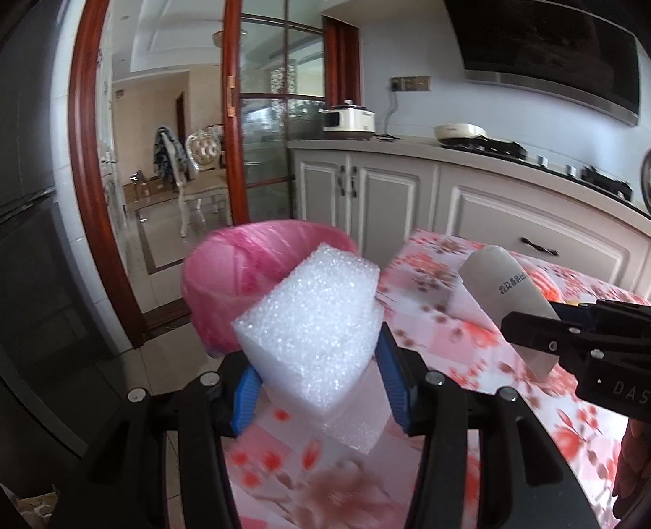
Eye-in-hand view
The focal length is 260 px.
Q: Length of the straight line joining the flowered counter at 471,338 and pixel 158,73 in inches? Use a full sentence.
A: The estimated distance from pixel 158,73 to the flowered counter at 471,338 is 213.7 in.
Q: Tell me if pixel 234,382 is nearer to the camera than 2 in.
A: no
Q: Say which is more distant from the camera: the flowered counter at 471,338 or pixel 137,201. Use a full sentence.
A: Between the flowered counter at 471,338 and pixel 137,201, the object deeper in the scene is pixel 137,201.
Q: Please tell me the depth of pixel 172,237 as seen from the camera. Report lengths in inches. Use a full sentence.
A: Along the camera's viewing axis, pixel 172,237 is 90.9 in out.
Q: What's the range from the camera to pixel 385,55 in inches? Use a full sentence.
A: The depth of pixel 385,55 is 45.5 in.
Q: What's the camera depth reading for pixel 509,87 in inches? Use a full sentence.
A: The depth of pixel 509,87 is 29.8 in.
